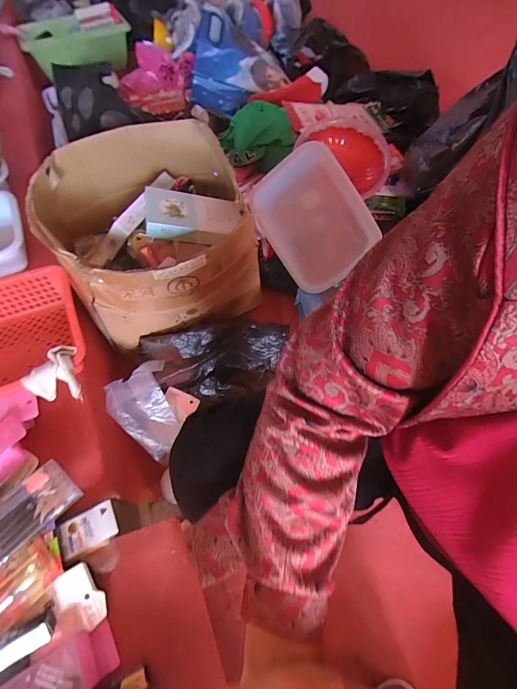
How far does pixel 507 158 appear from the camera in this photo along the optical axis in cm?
11.7

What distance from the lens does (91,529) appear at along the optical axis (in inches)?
18.69

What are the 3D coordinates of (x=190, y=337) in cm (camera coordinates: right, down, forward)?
(-13.9, -1.4, 68.8)

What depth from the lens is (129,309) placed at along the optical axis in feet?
2.083

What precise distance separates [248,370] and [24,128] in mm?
1060

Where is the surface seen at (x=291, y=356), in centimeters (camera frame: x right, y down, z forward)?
(2.5, 0.9, 25.7)

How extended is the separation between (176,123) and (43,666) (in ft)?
2.880

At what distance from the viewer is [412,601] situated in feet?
1.953

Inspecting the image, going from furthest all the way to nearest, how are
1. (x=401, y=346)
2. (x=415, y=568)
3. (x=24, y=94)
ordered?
(x=24, y=94) > (x=415, y=568) > (x=401, y=346)

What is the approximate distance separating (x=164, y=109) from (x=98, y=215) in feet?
2.050

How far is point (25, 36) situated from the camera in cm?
143.8

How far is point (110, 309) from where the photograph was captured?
25.29 inches

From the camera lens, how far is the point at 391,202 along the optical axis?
872 millimetres

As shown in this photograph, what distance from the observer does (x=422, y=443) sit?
23.5 centimetres

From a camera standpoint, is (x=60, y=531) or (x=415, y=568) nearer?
(x=60, y=531)

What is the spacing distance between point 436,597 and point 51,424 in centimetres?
72.7

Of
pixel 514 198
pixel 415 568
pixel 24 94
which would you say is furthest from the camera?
pixel 24 94

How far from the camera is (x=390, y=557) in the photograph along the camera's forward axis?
632mm

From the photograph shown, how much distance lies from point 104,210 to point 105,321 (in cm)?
30.9

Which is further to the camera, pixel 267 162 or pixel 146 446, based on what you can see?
pixel 267 162

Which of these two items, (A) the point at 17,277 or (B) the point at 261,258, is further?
(B) the point at 261,258

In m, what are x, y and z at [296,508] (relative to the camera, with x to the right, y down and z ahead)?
(0.026, 0.112, 0.229)

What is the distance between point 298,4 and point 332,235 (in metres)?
1.268
